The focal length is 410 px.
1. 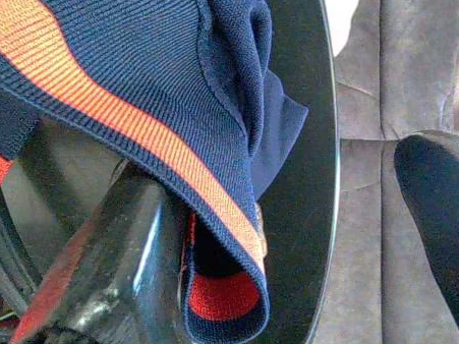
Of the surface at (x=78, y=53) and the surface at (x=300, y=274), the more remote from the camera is the surface at (x=300, y=274).
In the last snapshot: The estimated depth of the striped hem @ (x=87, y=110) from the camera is 7 centimeters.
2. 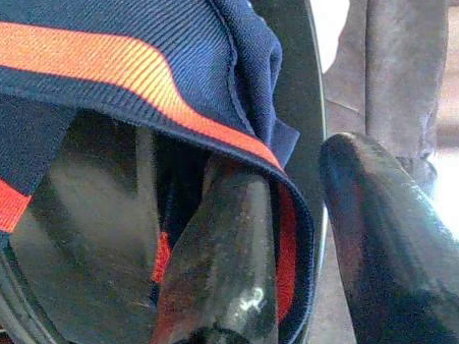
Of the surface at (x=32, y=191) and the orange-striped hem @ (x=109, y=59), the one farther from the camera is the surface at (x=32, y=191).
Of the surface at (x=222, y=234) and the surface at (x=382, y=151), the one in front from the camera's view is the surface at (x=222, y=234).
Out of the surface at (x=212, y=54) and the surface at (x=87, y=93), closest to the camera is the surface at (x=87, y=93).
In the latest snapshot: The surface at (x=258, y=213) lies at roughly 7 centimeters from the camera.
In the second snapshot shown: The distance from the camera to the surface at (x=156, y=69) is 8 centimeters.
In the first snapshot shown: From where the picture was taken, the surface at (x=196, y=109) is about 10 centimeters away.
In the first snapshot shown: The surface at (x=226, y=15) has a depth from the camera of 11 centimeters.
